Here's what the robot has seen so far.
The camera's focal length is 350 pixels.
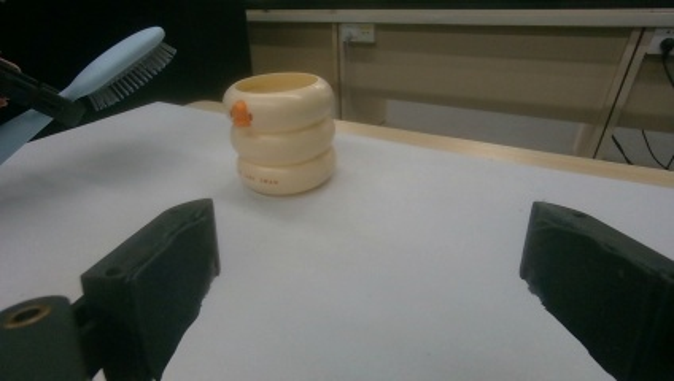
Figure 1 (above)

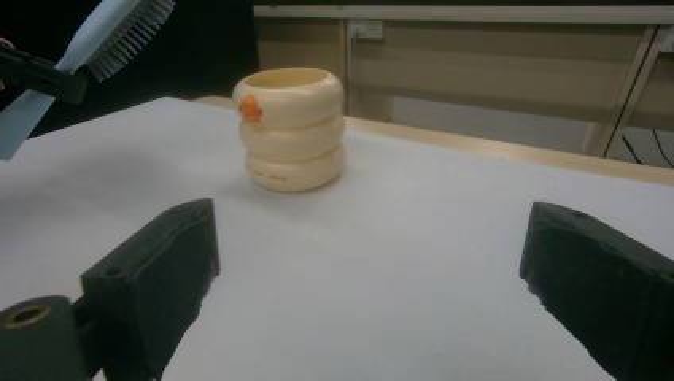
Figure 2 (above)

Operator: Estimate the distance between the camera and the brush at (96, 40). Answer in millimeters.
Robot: 292
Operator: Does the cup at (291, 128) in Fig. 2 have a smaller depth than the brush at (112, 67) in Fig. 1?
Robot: Yes.
